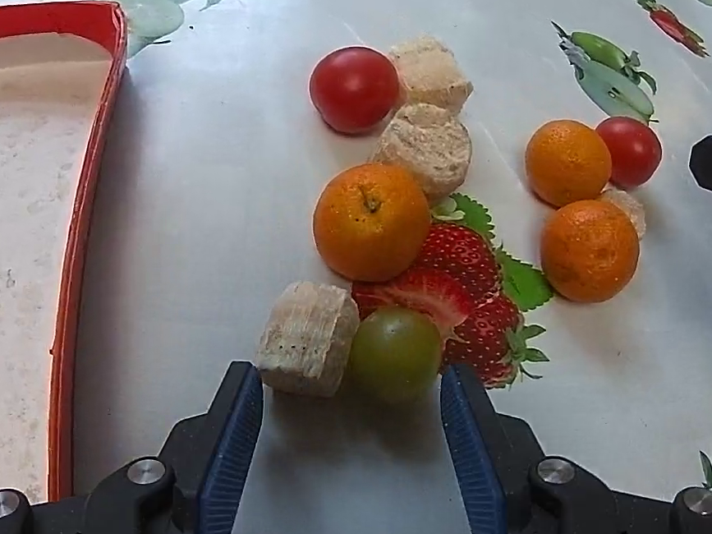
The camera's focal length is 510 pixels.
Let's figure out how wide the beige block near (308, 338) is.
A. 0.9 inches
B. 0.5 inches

A

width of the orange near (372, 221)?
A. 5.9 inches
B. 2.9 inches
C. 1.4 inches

C

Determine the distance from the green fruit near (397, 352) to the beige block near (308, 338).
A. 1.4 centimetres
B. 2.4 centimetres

B

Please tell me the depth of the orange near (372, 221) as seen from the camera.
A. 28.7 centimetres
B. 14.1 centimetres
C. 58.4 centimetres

B

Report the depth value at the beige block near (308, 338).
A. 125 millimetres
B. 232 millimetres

A

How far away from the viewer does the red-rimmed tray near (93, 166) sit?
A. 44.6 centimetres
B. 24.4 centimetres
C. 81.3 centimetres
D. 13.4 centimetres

D

